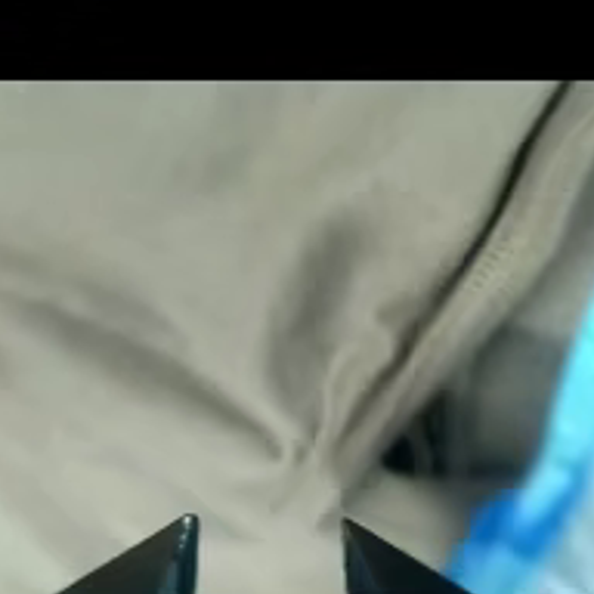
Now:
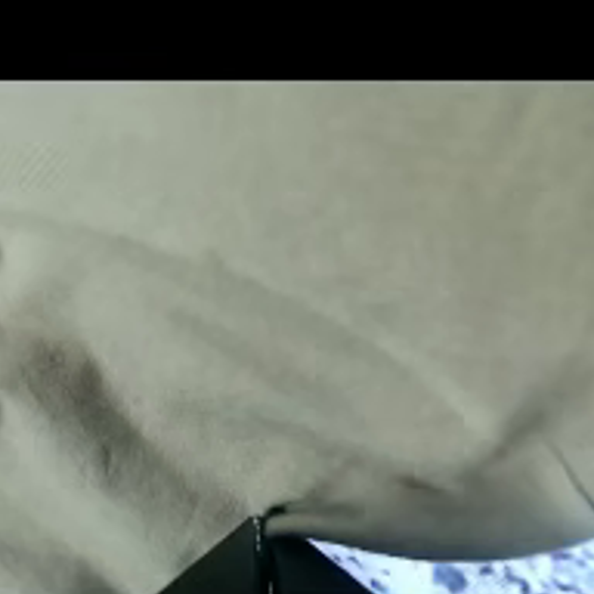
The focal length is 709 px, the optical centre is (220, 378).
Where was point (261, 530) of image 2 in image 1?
on the gripper
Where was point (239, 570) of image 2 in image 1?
on the gripper
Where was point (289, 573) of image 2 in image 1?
on the gripper
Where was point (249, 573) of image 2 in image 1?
on the gripper
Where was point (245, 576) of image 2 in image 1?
on the gripper
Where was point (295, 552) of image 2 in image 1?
on the gripper
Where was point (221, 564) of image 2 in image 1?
on the gripper
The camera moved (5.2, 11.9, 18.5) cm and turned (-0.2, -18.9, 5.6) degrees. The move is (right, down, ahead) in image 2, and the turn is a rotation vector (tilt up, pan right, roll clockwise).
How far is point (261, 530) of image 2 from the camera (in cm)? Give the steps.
In image 1: it moves with the camera, so can't triangulate
Depth by eye ≈ 17.8 cm
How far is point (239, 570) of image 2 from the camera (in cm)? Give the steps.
In image 1: it moves with the camera, so can't triangulate
Depth by eye ≈ 15.1 cm
